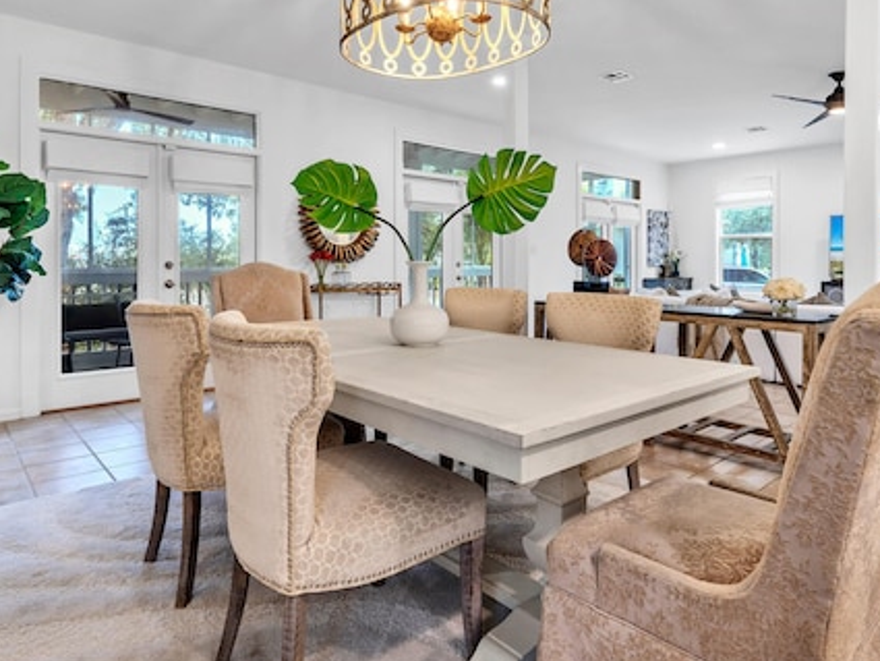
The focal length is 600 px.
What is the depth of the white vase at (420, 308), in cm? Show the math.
Opposite edges: (419, 260), (419, 347)
Real size ≈ 31.6 cm
Size in the image = 347 − 260 = 87 px
Distance = focal length × real size / size in the image = 600 × 31.6 / 87 = 217.9 cm
